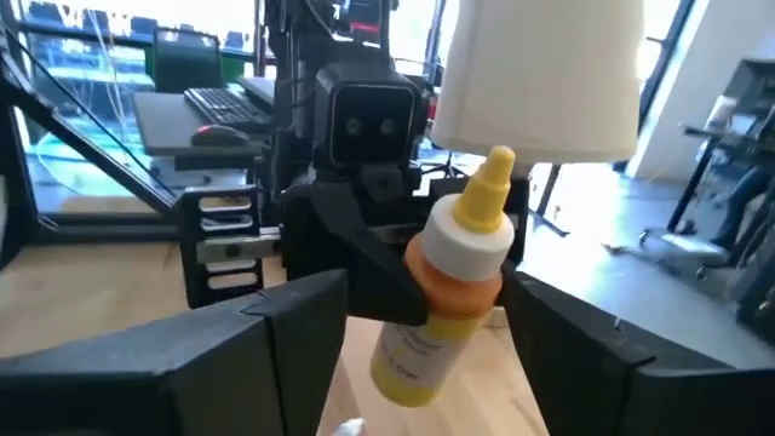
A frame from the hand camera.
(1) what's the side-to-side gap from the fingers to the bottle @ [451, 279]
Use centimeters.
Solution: 0.7 centimetres right.
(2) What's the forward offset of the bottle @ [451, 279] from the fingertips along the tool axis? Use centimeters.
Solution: Around 1.3 centimetres.
